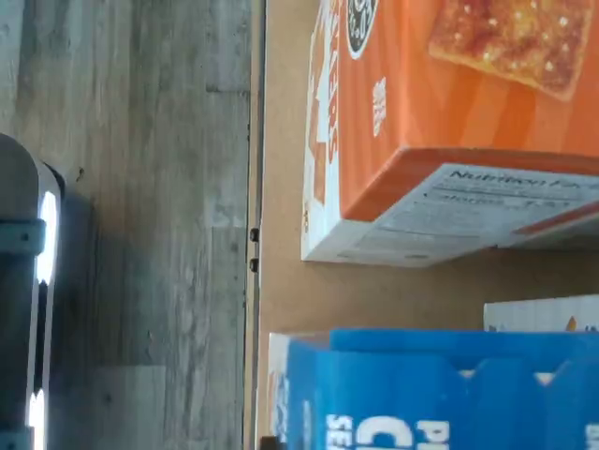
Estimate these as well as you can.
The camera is 322 millimetres above the work surface.
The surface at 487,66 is 210 millimetres above the work surface.
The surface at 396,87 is 203 millimetres above the work surface.
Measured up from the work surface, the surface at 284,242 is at 0 millimetres.
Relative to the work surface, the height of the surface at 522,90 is 211 millimetres.
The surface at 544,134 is 210 millimetres above the work surface.
